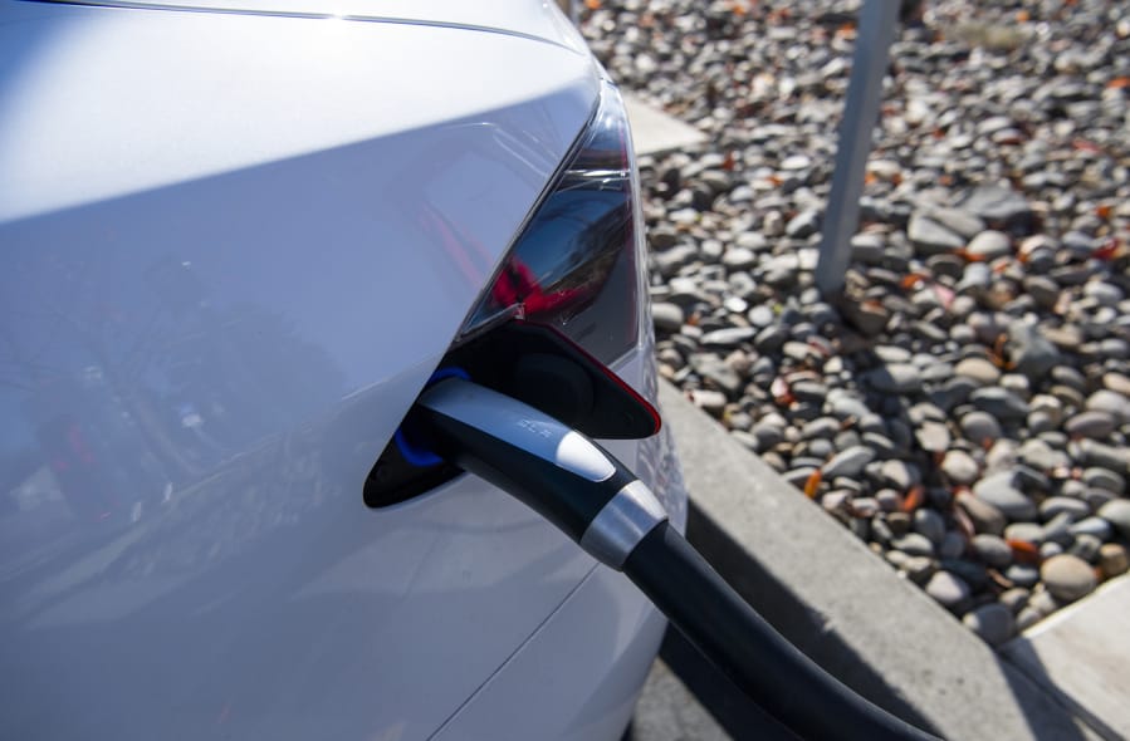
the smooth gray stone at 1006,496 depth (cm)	194.6
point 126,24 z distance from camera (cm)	100.3
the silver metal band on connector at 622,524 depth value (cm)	95.0
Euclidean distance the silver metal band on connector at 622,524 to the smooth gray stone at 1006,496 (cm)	111.0
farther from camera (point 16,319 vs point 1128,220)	point 1128,220
